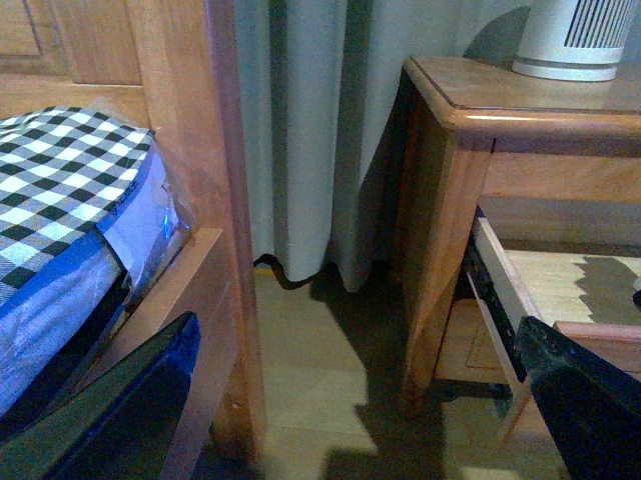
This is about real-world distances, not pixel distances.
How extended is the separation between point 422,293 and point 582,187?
0.675 ft

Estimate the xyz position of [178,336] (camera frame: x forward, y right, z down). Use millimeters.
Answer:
(90, -32, 20)

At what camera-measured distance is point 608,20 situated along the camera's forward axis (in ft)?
1.54

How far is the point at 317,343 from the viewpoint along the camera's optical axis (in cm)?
78.6

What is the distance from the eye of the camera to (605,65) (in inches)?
19.53

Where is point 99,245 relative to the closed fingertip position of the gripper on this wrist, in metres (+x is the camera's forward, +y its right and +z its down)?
(0.123, -0.133, -0.021)

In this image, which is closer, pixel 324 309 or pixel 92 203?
pixel 92 203

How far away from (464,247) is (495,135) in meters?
0.13

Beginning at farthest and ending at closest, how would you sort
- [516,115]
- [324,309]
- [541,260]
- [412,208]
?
[324,309] > [412,208] > [541,260] > [516,115]

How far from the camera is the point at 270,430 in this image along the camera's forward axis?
0.62 metres

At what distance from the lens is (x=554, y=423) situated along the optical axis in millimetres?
87

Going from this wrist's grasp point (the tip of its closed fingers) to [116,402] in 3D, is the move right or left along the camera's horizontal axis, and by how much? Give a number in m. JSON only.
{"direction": "left", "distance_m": 0.044}

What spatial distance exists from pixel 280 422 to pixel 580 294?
1.517 ft

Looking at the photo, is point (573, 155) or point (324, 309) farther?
point (324, 309)

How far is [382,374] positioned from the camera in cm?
72.3

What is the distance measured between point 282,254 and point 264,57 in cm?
42.2

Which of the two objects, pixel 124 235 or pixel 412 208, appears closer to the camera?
pixel 124 235

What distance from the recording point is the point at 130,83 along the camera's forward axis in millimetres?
302

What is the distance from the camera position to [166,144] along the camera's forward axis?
0.32m

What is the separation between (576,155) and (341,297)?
0.61 m

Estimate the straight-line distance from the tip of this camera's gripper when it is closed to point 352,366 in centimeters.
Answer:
66.9

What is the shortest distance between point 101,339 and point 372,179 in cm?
60.6

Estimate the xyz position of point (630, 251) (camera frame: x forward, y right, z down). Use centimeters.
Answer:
(47.7, 37.4, 0.7)

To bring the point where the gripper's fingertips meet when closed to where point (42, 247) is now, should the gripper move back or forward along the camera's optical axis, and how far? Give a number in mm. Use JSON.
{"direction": "forward", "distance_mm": 97}

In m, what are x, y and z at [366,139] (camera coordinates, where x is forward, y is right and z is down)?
(0.715, 0.082, -0.190)

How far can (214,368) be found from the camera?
370 millimetres

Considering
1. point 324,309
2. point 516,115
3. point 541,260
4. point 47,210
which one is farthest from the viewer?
point 324,309
